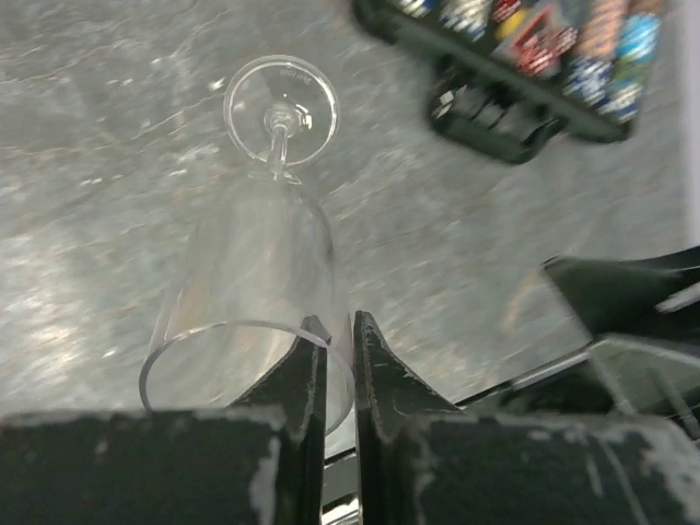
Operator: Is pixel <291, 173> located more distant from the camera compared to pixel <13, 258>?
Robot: Yep
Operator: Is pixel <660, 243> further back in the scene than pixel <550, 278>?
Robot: Yep
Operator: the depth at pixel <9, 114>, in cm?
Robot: 32.4 cm
